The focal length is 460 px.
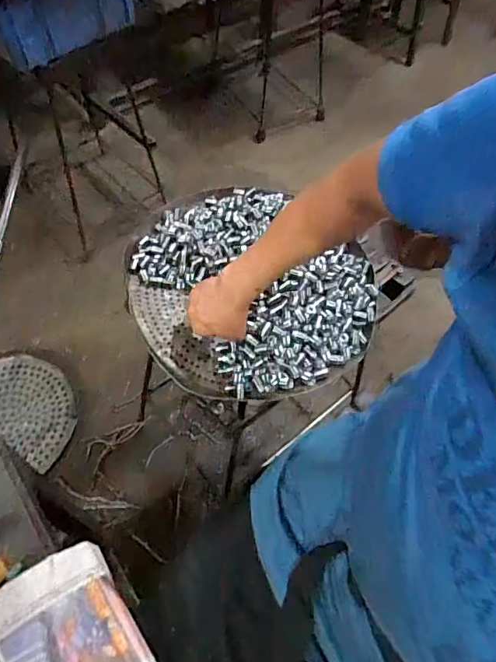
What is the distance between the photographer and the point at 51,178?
69.10 inches

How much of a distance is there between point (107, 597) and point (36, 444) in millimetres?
898

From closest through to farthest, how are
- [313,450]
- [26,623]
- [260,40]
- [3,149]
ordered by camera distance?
[26,623]
[313,450]
[3,149]
[260,40]

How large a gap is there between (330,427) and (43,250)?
134.9 centimetres

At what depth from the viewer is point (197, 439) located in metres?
1.29

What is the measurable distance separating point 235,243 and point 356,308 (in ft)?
0.68

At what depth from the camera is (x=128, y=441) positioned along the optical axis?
4.155ft

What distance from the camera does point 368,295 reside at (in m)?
0.69

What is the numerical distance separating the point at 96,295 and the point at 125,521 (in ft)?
2.28

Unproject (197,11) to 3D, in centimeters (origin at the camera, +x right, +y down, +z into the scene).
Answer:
(-25.9, -163.6, 222.2)

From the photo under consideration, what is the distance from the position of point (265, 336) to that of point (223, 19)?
2308mm

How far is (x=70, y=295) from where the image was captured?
148.5 centimetres

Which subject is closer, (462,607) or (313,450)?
(462,607)

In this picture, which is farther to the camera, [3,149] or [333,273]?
[3,149]

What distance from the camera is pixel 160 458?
4.117 ft

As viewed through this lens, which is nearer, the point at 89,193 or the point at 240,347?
the point at 240,347

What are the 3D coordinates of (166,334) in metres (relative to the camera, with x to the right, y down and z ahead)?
(-0.120, 0.002, 0.686)

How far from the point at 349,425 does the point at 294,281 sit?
0.23m

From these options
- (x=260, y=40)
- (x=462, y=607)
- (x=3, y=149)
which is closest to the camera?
(x=462, y=607)

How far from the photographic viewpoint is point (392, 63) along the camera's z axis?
7.503ft

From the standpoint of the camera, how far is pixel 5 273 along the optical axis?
4.744ft

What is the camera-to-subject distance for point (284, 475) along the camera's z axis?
0.53 metres

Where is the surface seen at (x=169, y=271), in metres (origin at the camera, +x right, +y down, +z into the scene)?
(-0.122, -0.096, 0.717)
